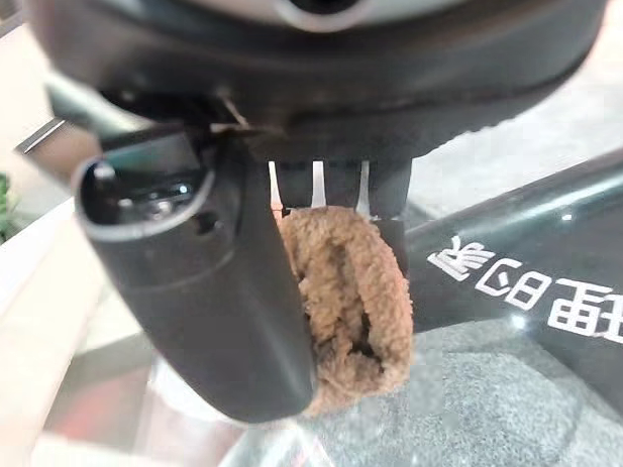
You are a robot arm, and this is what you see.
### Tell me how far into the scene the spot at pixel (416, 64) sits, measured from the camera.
47 millimeters

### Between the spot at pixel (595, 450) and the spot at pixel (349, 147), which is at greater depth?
the spot at pixel (595, 450)

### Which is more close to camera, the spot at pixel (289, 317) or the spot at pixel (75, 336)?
the spot at pixel (289, 317)

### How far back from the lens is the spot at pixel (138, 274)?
57 millimeters

